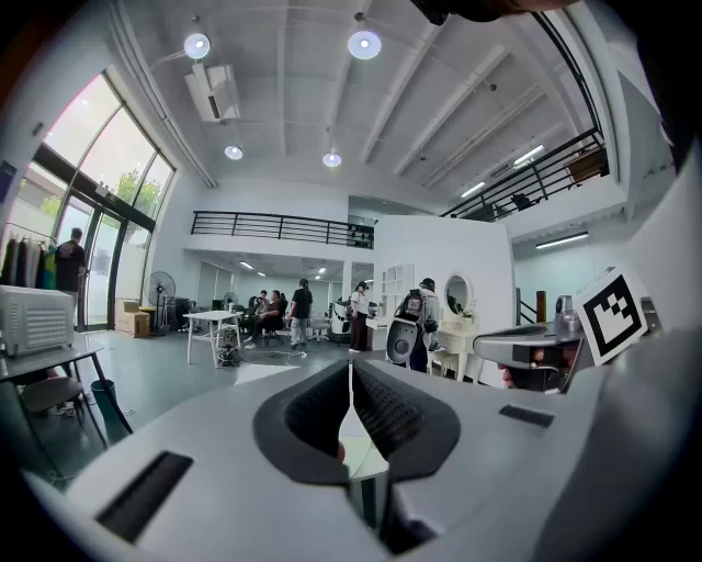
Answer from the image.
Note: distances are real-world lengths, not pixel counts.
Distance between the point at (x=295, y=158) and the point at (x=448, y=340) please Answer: approx. 8.06 m
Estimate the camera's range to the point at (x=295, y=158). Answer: approx. 5.96 m
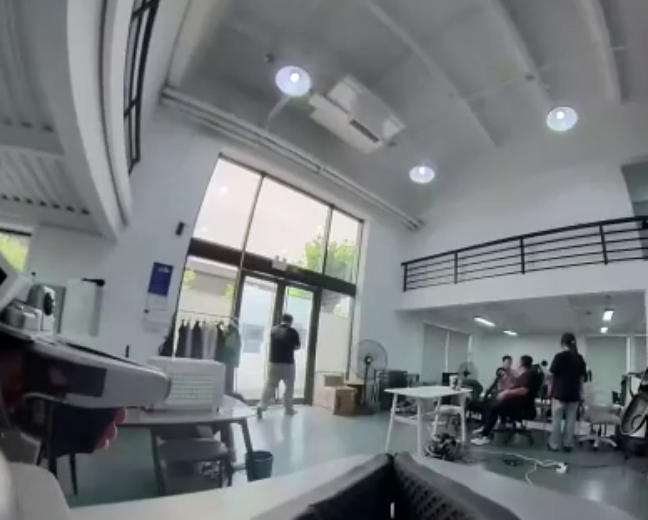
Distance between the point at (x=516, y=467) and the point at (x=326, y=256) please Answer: approx. 5.96 m
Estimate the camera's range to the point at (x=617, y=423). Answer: approx. 1.57 m
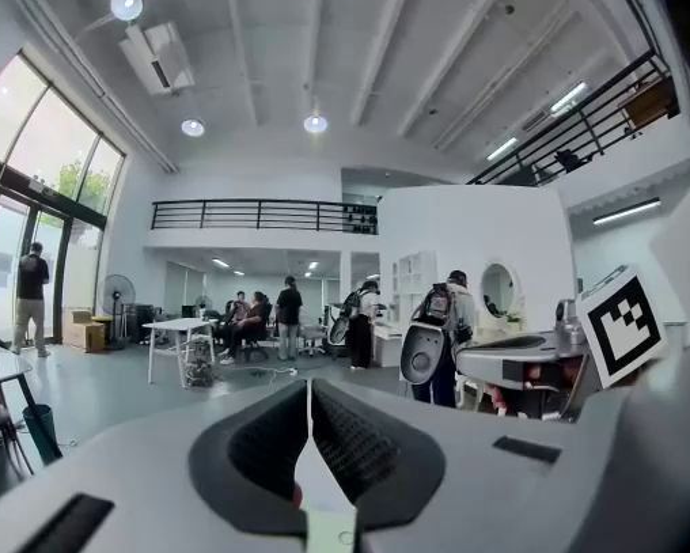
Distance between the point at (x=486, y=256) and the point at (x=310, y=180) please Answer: approx. 5.33 m
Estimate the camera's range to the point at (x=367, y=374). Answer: approx. 3.50 m
